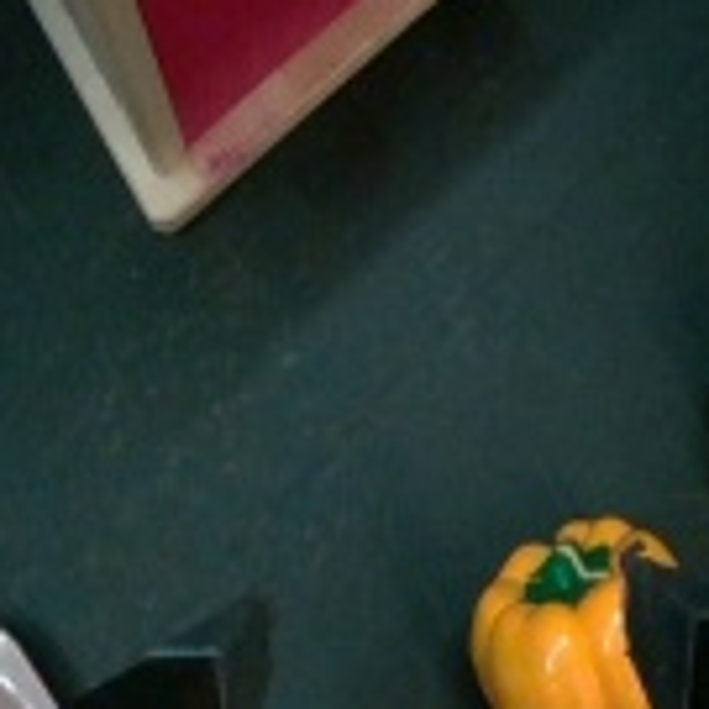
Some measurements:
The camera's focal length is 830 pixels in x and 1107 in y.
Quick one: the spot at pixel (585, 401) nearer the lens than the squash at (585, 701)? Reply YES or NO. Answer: NO
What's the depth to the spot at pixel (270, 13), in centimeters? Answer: Around 20.6 cm.
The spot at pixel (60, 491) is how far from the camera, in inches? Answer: 8.7 in or so.
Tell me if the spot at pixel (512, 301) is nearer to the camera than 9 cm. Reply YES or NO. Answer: NO
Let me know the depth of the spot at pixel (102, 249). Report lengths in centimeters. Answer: That's 23.2 cm.
